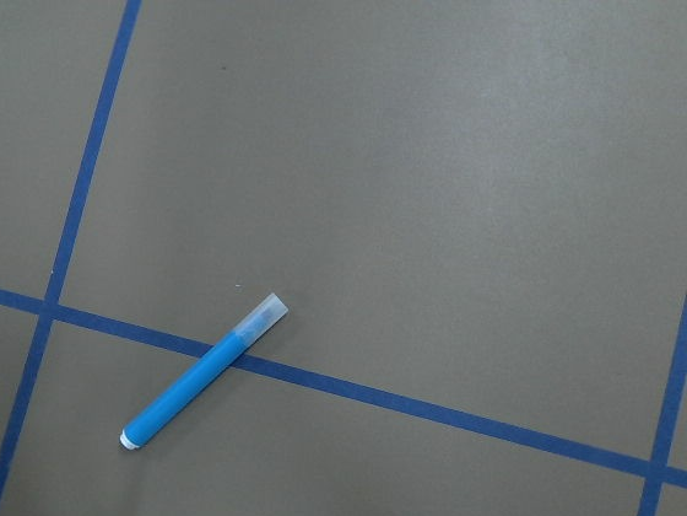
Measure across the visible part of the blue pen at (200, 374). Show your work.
Physical size ≈ 13.1 cm
Edge pixels: (124, 445), (280, 300)
Size in pixels = √((280 − 124)² + (445 − 300)²) = 213 px
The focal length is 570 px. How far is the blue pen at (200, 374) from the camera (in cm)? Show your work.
Depth = focal length × physical size / size in pixels = 570 × 13.1 / 213 = 35.1 cm
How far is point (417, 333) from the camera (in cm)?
35.6
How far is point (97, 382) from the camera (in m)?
0.368
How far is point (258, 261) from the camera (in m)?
0.368
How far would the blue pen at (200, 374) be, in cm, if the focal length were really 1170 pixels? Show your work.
Depth = focal length × physical size / size in pixels = 1170 × 13.1 / 213 = 72.0 cm
